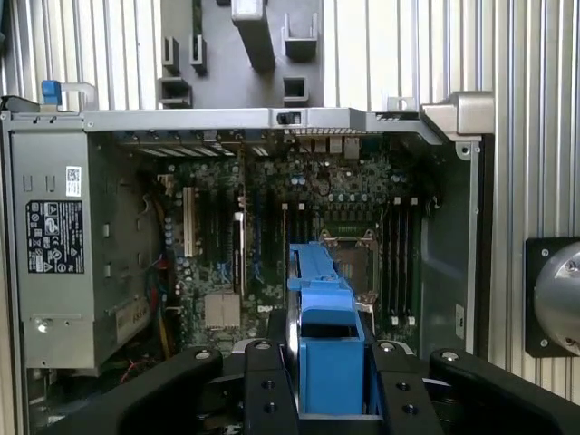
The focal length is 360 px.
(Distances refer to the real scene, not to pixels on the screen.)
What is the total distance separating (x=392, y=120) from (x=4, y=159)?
0.335 metres

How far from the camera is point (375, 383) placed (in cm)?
10.2

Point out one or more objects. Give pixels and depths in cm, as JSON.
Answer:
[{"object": "motherboard", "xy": [272, 226], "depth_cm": 44.9}, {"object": "blue bracket", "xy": [324, 318], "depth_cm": 12.2}]

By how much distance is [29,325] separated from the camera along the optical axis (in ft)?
1.032

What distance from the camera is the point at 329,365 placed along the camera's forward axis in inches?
4.51

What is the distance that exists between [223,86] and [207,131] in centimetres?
15.7

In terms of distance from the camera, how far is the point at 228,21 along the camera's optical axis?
0.449m

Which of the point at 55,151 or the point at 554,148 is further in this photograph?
the point at 554,148

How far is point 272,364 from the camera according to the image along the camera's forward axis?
10.4 centimetres

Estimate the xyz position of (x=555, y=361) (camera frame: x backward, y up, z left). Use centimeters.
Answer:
(-47.5, -18.7, -35.6)

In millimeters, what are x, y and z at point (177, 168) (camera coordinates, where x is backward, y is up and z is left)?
(-449, 67, 143)

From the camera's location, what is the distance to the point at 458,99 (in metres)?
0.291

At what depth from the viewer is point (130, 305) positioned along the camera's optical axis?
379 mm

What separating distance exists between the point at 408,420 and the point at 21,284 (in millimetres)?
353

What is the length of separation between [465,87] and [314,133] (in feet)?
0.719

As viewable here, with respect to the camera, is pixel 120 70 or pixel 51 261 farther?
pixel 120 70

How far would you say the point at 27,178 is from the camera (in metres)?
0.306
